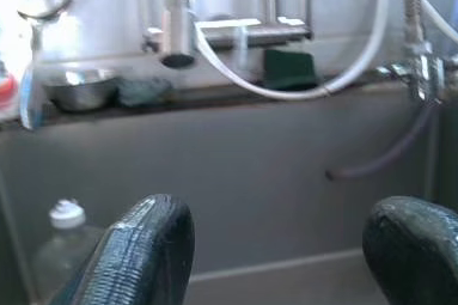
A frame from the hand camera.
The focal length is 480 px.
Question: Which is it in the photo: is the steel bowl at (86, 89) up or down from the bottle?
Answer: up

Question: In which direction, left or right, would the steel bowl at (86, 89) need to slide to be horizontally centred in this wrist-camera image?
Answer: right

